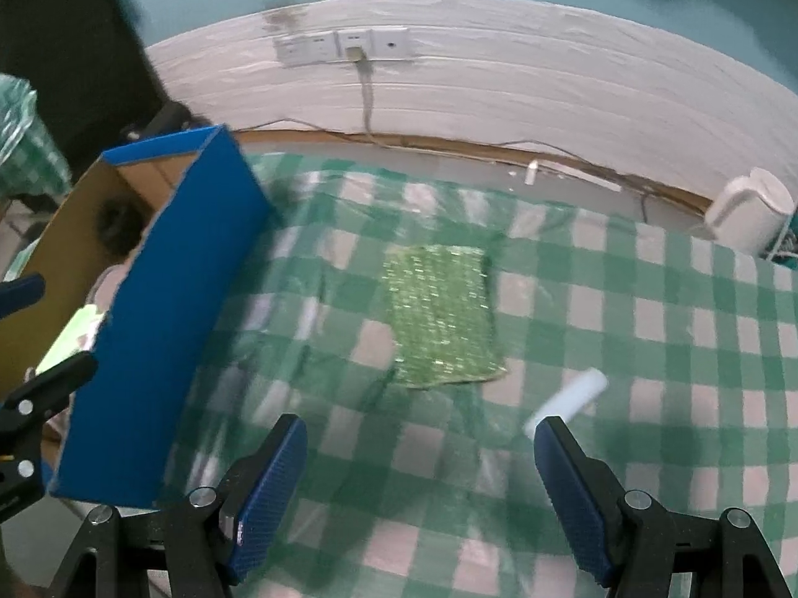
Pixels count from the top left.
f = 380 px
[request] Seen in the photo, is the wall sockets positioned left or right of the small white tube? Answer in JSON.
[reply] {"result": "left"}
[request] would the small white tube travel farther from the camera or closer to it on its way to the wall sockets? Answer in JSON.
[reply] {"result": "farther"}
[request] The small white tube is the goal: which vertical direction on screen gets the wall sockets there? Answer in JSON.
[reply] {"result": "down"}
